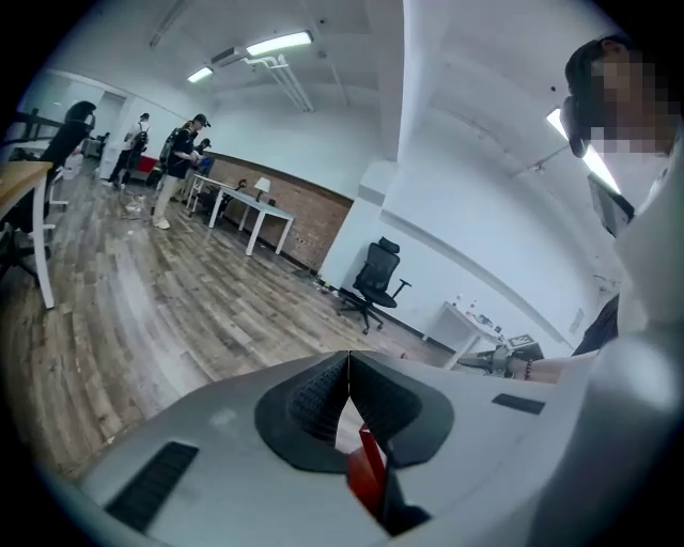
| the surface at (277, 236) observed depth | 2.830 m |
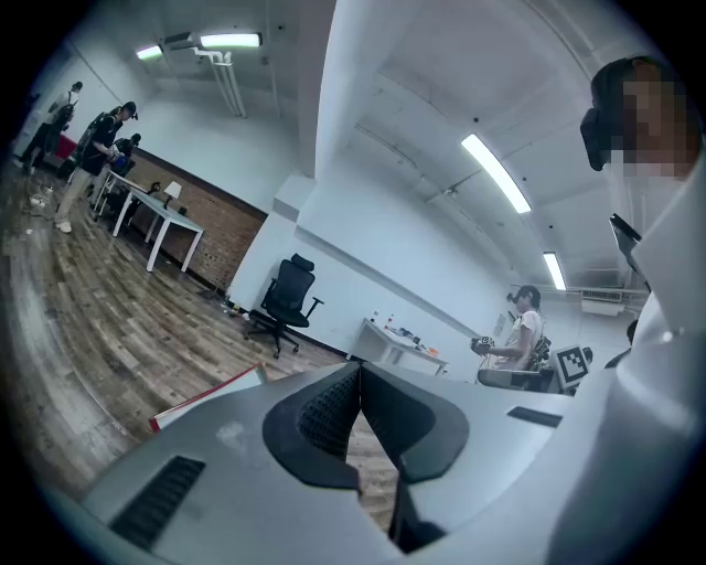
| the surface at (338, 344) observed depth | 2.585 m |
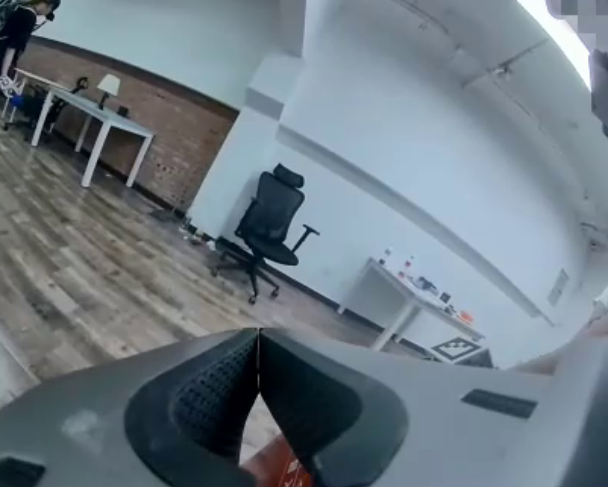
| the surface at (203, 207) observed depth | 2.207 m |
